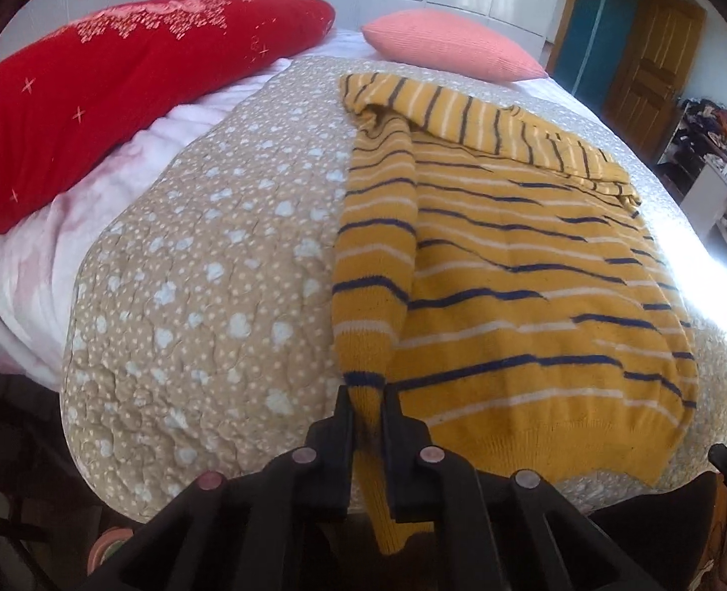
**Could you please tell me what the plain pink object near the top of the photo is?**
It is a pillow.

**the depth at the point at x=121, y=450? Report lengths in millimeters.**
122

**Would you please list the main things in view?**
In view are a striped yellow knit garment, a beige patterned quilt, a red pillow, a pink pillow, a wooden door and the dark gripper jaws.

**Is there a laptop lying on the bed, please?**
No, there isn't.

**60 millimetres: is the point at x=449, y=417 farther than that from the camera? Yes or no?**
Yes.

